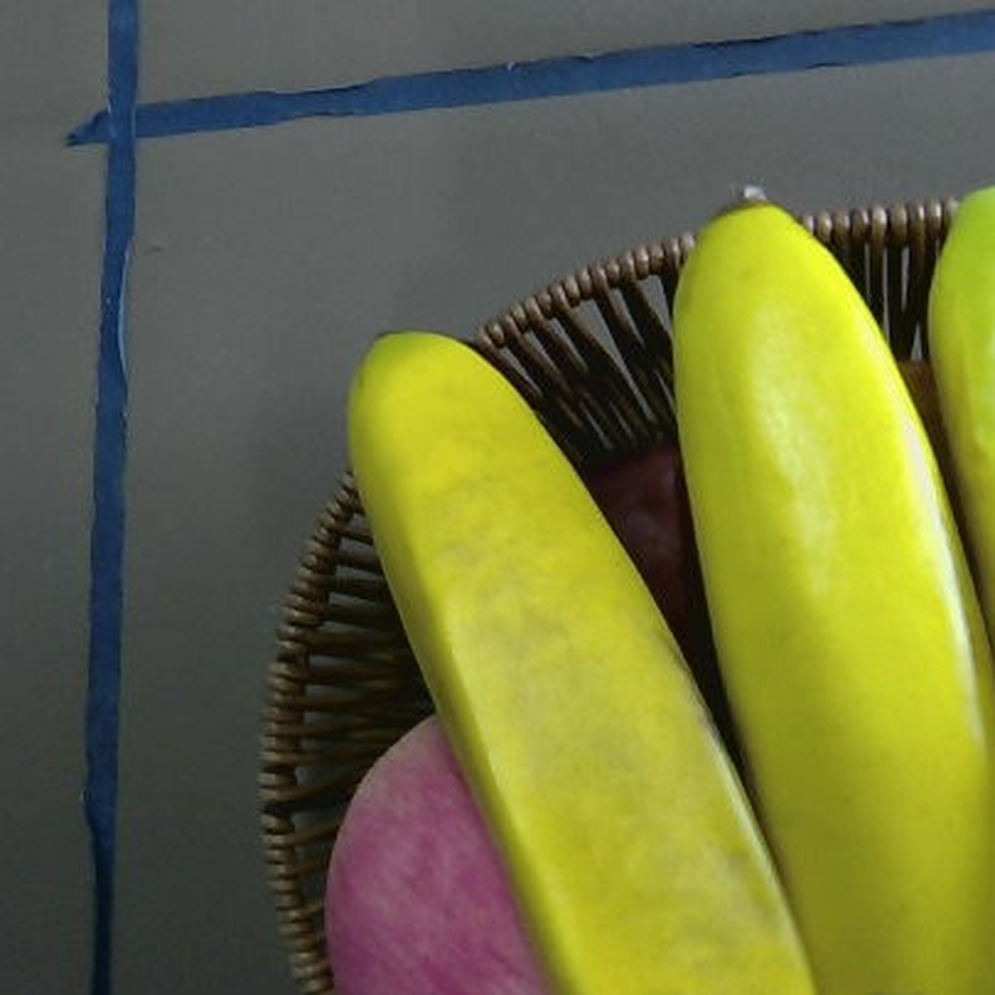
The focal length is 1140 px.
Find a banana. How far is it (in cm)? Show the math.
Position in the image: (841, 595)
Endpoints: (718, 645), (972, 586)
Size in pixels = sqrt((972 - 718)**2 + (645 - 586)**2) = 261 px
Real size ~ 3.5 cm
Distance from the camera = focal length * real size / size in pixels = 1140 * 3.5 / 261 = 15.3 cm
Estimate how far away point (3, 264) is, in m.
0.318
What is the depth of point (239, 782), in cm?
28.9
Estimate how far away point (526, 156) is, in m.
0.283
